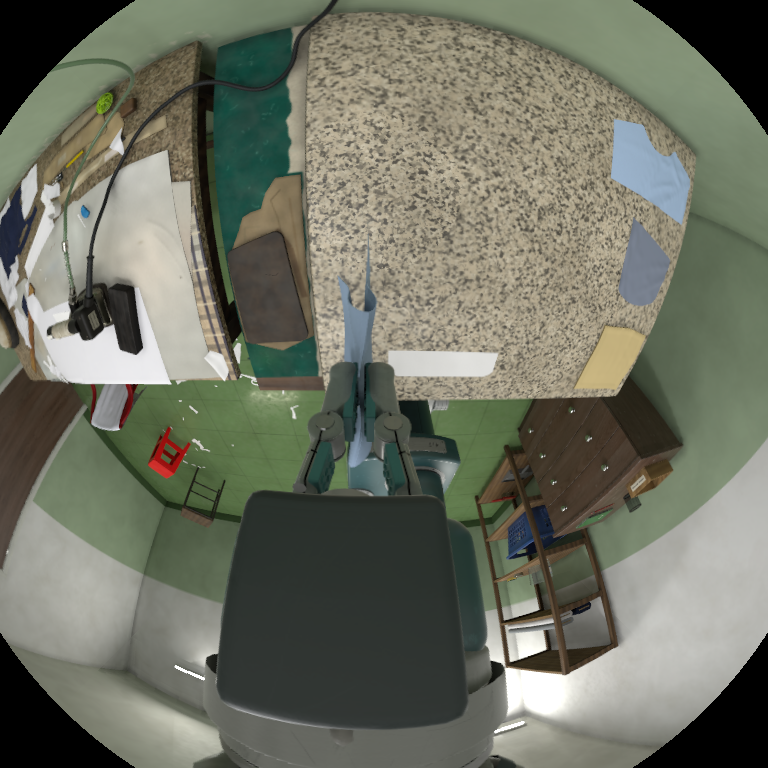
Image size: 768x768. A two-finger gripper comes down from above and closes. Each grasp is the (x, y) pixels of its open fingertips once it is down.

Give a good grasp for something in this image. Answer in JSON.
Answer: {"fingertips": [[119, 116], [142, 99]]}

